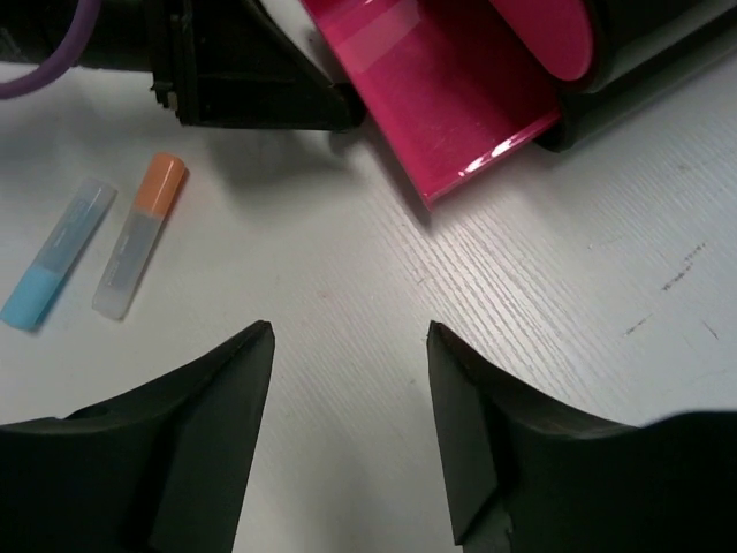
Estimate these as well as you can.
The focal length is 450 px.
jaw tips to the orange marker @ [167, 172] forward along the gripper's pointing direction (cm) = 17.2
sideways move to the orange marker @ [167, 172] (cm; use signs: + is left) = +13.4
side offset from the jaws to the blue marker @ [24, 311] (cm; count left as positive) = +23.3
the blue marker @ [24, 311] forward distance from tips along the gripper's axis (cm) = 9.7
